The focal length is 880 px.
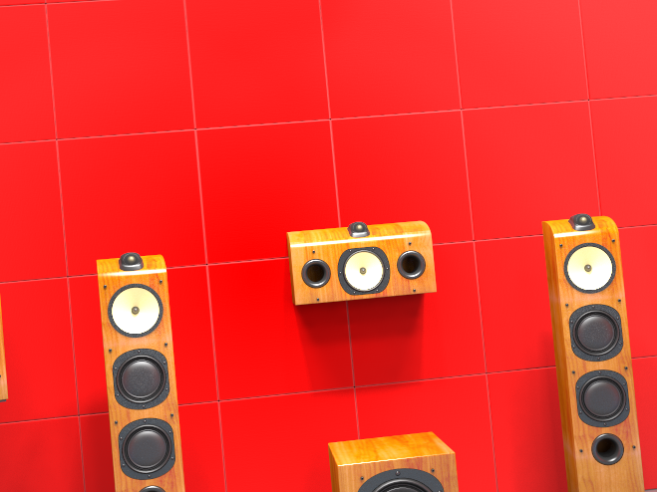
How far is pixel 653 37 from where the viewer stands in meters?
3.40

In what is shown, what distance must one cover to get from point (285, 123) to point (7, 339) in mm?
1267

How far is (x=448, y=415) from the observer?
10.8ft

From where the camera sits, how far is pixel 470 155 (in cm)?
333

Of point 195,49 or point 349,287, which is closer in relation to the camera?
point 349,287

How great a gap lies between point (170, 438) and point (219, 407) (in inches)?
21.7

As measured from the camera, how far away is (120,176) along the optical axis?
3222 millimetres

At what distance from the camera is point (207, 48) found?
3.26 m

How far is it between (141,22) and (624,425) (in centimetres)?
219

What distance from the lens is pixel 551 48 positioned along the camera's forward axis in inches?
133

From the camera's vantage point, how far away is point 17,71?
10.5 feet

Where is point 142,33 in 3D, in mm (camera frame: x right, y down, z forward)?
(-684, -781, 3244)

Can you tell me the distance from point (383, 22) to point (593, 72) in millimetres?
833

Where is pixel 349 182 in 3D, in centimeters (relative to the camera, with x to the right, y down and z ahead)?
(8, -24, 329)

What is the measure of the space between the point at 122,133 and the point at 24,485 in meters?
1.31

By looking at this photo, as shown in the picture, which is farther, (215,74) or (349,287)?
(215,74)

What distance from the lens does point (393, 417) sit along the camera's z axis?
129 inches

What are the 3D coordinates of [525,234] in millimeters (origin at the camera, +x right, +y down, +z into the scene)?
(747, -43, 3339)

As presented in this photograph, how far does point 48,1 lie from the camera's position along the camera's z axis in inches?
127

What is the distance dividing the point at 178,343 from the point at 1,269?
68cm
